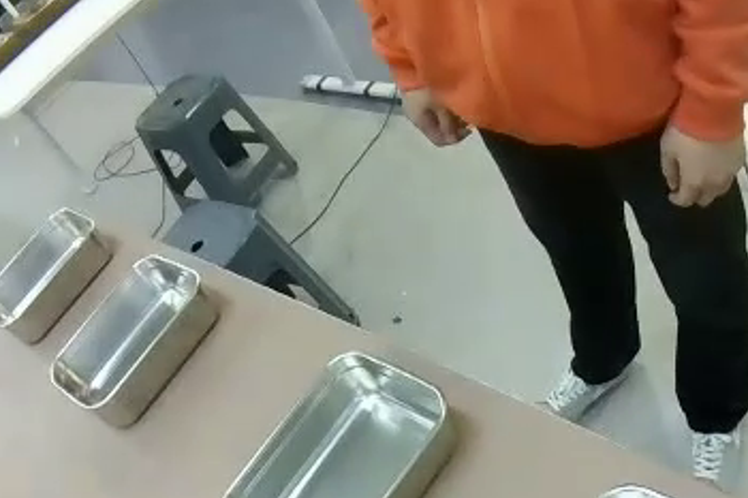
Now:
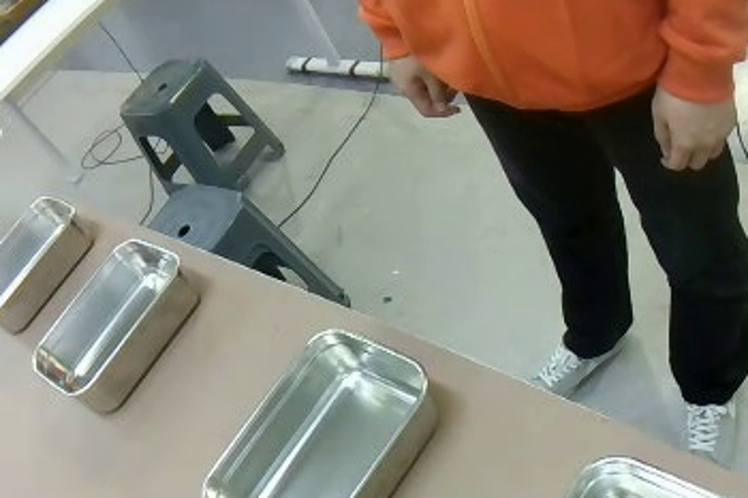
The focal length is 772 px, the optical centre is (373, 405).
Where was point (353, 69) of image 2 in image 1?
[368, 90]
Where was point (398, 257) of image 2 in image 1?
[408, 278]
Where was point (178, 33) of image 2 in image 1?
[193, 47]
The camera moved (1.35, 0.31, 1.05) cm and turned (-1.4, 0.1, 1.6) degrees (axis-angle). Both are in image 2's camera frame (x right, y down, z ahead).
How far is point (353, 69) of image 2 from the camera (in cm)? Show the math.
In image 1: (368, 90)
Lens distortion: too large to triangulate
Depth by eye ≈ 237.0 cm
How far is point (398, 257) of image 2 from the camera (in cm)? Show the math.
In image 1: (408, 278)
Lens distortion: small
With the camera's turn undone = (408, 278) rotated by (1.4, -0.1, -1.6) degrees = (403, 258)
Shift in x = 403 − 398 = 5 px, too small to triangulate
Depth by eye ≈ 196.6 cm
